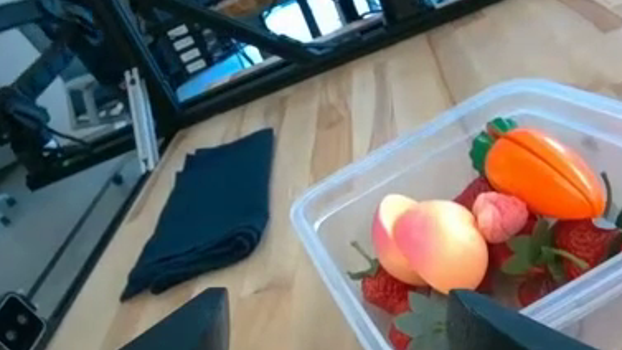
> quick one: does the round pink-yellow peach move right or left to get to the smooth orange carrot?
Right.
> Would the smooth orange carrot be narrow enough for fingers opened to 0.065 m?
Yes.
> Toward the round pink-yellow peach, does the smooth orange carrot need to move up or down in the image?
Down.
